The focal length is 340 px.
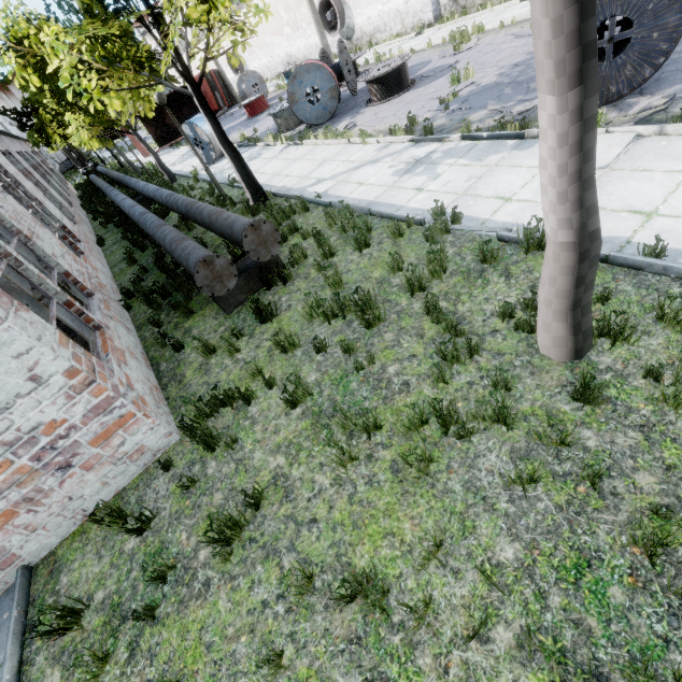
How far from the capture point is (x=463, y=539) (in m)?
2.93

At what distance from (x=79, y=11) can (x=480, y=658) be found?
40.0ft

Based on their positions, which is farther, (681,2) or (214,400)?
(681,2)

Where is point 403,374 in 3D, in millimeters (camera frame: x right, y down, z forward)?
(789, 424, 4309)

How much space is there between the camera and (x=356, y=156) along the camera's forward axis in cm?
1027

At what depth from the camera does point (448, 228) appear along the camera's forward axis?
580 centimetres

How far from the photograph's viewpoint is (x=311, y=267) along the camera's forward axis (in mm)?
6971

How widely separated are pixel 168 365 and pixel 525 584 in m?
6.35

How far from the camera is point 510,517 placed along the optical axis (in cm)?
290

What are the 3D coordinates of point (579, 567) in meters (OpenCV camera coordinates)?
(1.76, 1.67, 2.53)

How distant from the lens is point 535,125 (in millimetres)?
7269

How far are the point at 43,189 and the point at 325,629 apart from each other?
18.5 m

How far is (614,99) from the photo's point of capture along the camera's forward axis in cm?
658

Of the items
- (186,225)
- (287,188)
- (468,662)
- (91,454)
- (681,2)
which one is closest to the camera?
(468,662)

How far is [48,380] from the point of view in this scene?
3.87 metres

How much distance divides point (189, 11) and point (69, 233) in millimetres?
8047

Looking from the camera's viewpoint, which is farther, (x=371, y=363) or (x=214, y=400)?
(x=214, y=400)

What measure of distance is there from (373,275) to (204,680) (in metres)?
5.33

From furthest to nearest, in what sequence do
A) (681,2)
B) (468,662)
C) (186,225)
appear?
(186,225) → (681,2) → (468,662)

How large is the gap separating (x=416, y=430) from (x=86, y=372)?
390 centimetres

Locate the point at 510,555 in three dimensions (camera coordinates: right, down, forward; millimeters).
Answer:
(1350, 1709, 2733)

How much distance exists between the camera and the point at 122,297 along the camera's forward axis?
33.0 ft
